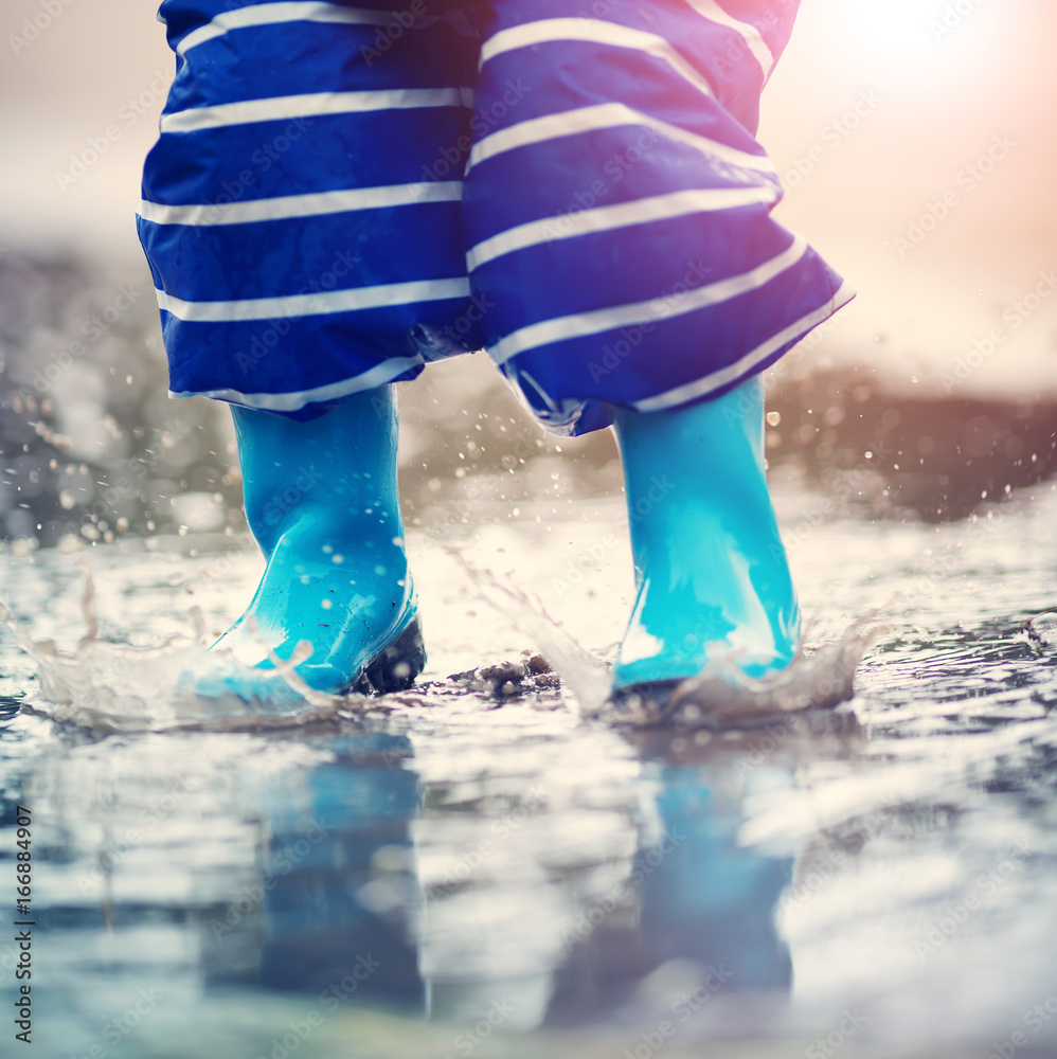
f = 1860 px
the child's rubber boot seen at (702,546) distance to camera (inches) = 39.4
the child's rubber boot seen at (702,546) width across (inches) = 3.2
